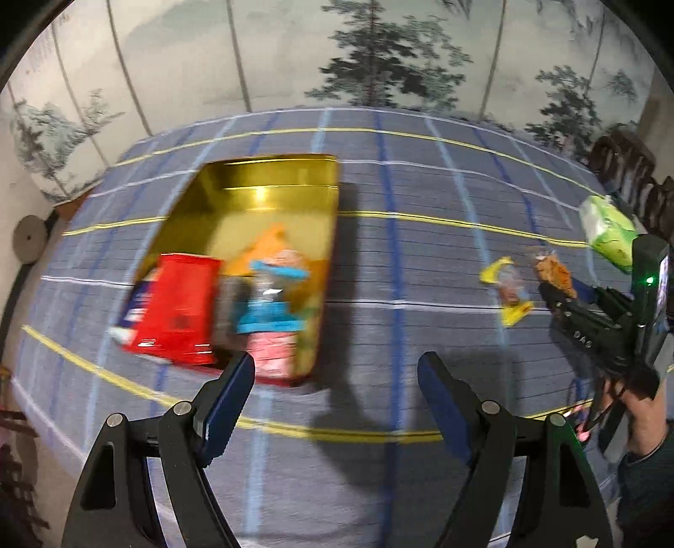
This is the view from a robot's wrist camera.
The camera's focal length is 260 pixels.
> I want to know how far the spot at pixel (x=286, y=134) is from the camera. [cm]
38.5 centimetres
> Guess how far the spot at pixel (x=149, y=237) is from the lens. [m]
0.275 metres
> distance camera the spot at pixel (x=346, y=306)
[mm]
220 millimetres
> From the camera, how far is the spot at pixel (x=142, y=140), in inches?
18.7 inches
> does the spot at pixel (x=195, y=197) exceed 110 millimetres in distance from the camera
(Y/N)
Y
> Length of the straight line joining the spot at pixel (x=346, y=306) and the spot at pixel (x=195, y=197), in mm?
222 millimetres
